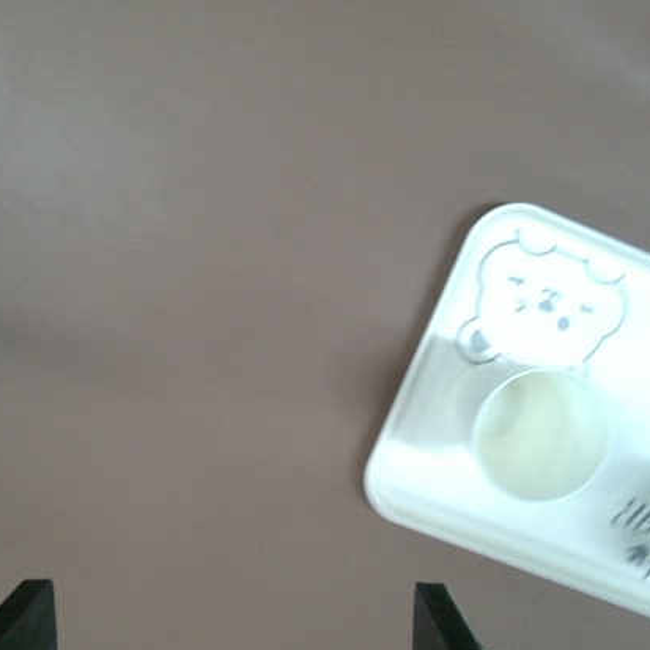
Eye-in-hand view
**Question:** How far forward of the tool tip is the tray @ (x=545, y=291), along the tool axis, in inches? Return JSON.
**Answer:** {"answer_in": 9.4}

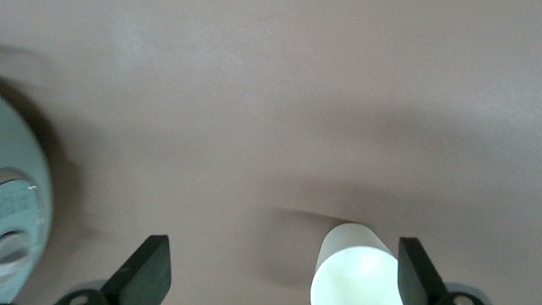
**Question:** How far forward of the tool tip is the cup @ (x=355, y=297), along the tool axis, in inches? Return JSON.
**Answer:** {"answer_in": 5.2}

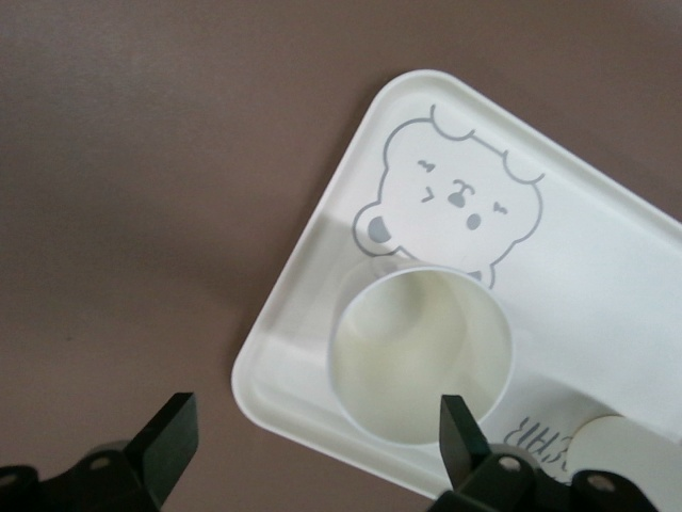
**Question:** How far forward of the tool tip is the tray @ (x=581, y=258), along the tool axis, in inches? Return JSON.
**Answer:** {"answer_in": 3.6}

